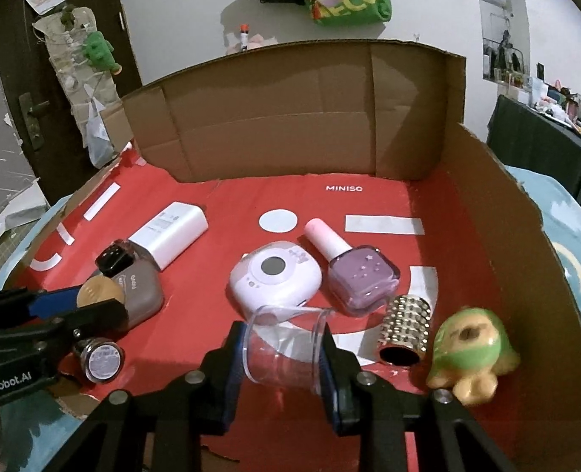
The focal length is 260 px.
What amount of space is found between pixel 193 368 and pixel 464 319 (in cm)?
14.2

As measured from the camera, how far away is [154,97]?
0.233m

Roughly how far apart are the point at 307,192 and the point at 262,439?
0.205 meters

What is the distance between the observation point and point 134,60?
1018 millimetres

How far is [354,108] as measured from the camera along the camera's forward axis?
0.212 metres

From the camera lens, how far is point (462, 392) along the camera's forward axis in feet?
0.249

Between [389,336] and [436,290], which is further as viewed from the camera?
[436,290]

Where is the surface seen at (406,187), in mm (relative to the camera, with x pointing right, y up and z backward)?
(113, 50, -235)

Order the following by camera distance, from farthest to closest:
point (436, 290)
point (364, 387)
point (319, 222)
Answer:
point (319, 222), point (436, 290), point (364, 387)

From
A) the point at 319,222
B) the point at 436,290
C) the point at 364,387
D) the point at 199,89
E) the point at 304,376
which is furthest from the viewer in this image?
the point at 199,89

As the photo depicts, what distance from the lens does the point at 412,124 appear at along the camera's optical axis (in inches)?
8.10

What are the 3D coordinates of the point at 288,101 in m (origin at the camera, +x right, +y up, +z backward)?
(0.000, 0.126, -0.221)

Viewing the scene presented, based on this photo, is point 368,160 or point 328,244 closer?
point 328,244

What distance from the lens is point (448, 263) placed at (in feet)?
0.507

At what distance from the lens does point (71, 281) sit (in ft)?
0.569

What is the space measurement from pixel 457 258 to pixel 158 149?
1.064ft

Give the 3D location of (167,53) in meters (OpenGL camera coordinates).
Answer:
(-0.614, 0.979, -1.007)

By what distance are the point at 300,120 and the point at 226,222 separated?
118mm

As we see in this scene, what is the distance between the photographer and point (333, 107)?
0.217 metres

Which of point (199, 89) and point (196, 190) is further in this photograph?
point (196, 190)

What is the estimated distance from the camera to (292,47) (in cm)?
18.5

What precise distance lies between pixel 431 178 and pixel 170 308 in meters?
0.253
